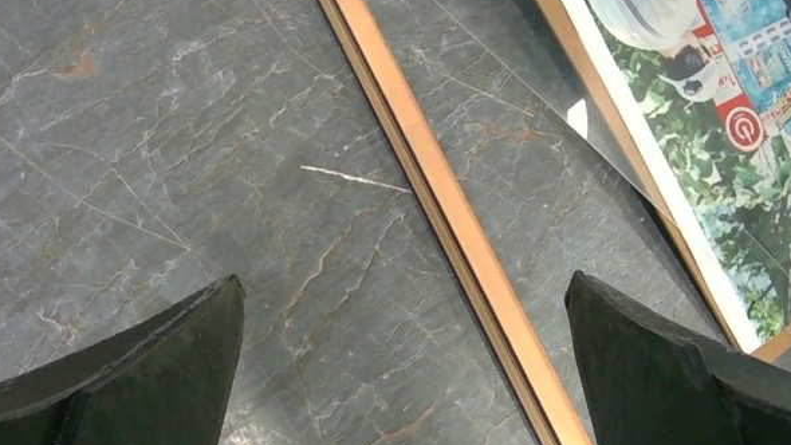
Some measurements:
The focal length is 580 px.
Input: The pane near [114, 145], left of the hand or right of it? Tell me briefly.
Output: In this image, the pane near [114, 145] sits on the gripper's left.
Input: At what distance from the camera does the pane near [114, 145] appear? Tell me briefly.
Output: The pane near [114, 145] lies at roughly 31.2 cm from the camera.
